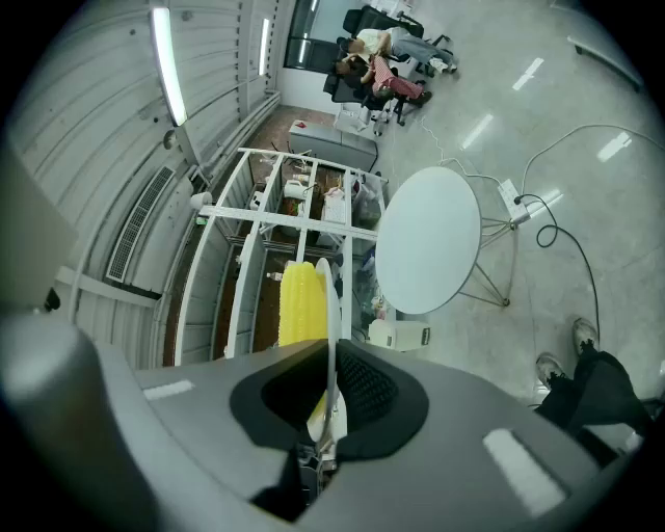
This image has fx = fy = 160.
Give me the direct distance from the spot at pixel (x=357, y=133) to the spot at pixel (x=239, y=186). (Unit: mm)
roughly 2143 millimeters
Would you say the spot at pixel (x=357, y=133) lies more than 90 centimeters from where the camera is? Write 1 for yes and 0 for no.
1
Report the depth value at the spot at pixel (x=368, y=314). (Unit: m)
roughly 1.560 meters
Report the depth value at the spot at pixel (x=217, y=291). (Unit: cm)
roughly 140.3 centimeters
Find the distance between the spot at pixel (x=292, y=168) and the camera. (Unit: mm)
roughly 2088 millimeters
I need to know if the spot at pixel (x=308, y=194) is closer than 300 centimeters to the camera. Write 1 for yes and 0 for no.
1
